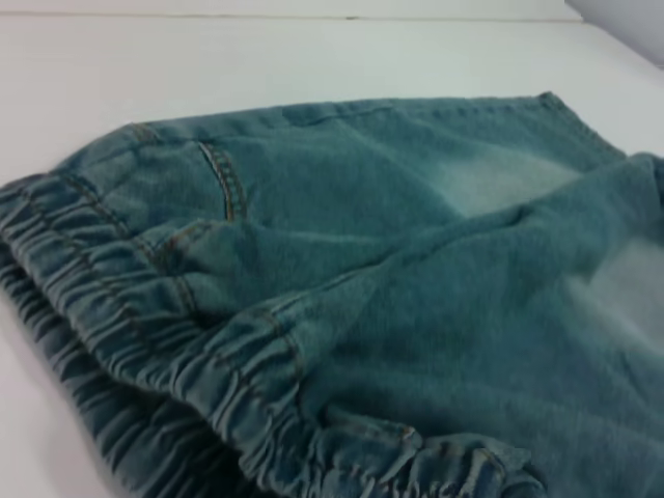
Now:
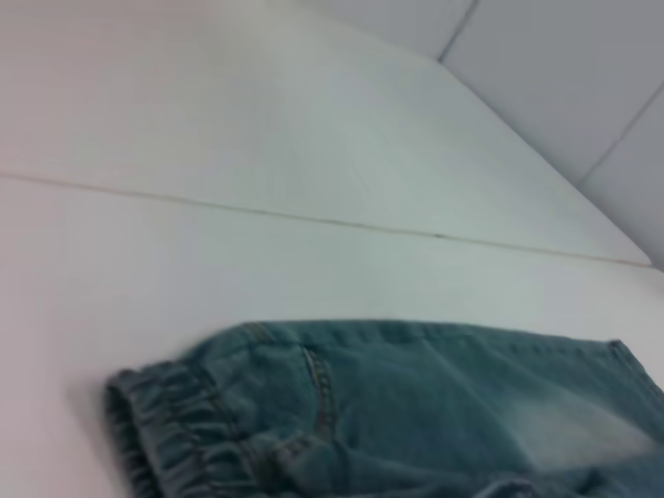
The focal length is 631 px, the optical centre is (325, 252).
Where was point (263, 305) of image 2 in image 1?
[147, 110]
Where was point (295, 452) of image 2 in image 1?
[195, 237]
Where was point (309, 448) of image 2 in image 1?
[210, 230]
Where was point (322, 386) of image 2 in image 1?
[224, 176]
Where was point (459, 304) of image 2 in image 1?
[374, 80]
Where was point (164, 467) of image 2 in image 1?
[44, 273]
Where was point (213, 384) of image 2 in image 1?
[93, 189]
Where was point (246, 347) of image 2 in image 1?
[129, 149]
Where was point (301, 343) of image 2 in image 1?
[195, 138]
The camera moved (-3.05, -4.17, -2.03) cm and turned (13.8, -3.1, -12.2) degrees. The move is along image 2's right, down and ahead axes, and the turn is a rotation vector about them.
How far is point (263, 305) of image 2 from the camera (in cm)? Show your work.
Same point in image 1: (147, 110)
Lens distortion: small
Corrected for the turn = (147, 110) rotated by (-13.8, 3.1, 12.2) degrees = (205, 235)
Parallax in y = 235 - 305 = -70 px
Pixels from centre = 235 - 252 = -17 px
Depth = (focal length * move down - pixels from centre * move ahead) / parallax = (631 * (-4.17) - (-17) * (-2.03)) / (-70) = (-2631.27 - 34.51) / (-70) = -2665.78 / (-70) = 38.1 cm
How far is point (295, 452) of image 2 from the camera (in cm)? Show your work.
Same point in image 1: (195, 237)
Lens distortion: small
Corrected for the turn = (195, 237) rotated by (-13.8, 3.1, 12.2) degrees = (218, 365)
Parallax in y = 365 - 452 = -87 px
Pixels from centre = 365 - 252 = 113 px
Depth = (focal length * move down - pixels from centre * move ahead) / parallax = (631 * (-4.17) - 113 * (-2.03)) / (-87) = (-2631.27 - (-229.39)) / (-87) = -2401.88 / (-87) = 27.6 cm
